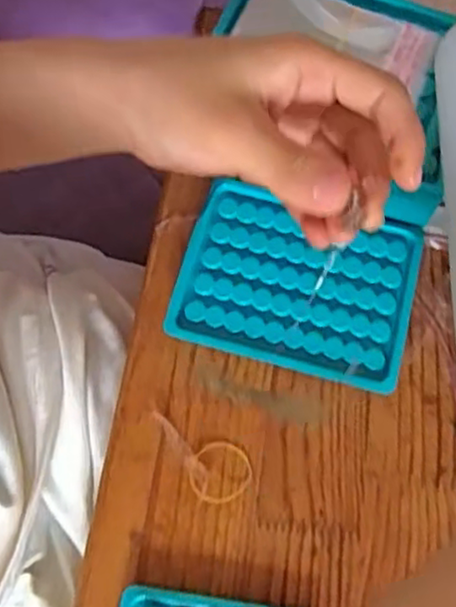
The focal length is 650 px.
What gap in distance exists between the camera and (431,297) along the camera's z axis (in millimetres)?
384

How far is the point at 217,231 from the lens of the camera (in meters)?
0.390

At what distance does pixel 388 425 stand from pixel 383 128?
213mm

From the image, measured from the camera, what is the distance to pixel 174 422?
15.39 inches

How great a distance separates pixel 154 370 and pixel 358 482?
0.128 metres

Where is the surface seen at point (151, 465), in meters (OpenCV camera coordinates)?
(-0.038, 0.082, 0.391)

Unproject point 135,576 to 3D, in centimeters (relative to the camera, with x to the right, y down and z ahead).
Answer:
(-4.3, 13.1, 37.9)

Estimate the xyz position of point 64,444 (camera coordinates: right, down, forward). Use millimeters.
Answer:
(-91, 75, 421)

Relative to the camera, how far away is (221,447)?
1.264ft

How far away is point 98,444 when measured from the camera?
40.7 cm

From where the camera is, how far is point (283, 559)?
0.374 metres

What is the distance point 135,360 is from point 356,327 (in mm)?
128

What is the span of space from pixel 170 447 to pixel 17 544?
0.091 meters

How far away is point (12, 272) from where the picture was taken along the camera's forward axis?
0.426 metres

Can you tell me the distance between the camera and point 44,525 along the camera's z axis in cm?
42.8

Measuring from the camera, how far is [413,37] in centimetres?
31.5

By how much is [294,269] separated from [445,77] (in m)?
0.144

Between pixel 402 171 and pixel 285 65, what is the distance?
0.055 m
